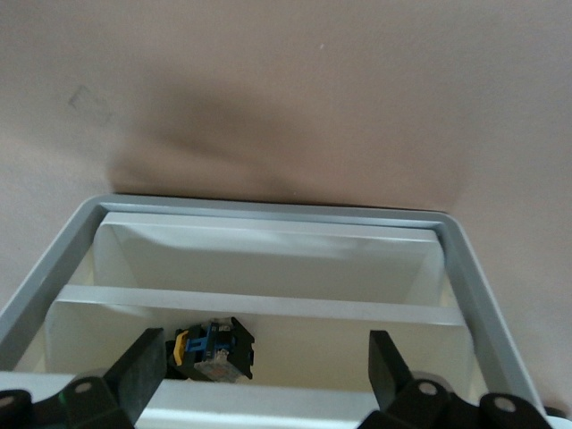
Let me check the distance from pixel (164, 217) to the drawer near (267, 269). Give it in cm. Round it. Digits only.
9
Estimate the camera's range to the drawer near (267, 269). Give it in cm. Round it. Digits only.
30
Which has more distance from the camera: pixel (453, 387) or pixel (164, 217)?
pixel (164, 217)
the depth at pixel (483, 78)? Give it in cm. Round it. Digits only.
20
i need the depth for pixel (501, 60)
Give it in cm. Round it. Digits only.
19
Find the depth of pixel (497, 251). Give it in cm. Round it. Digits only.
29
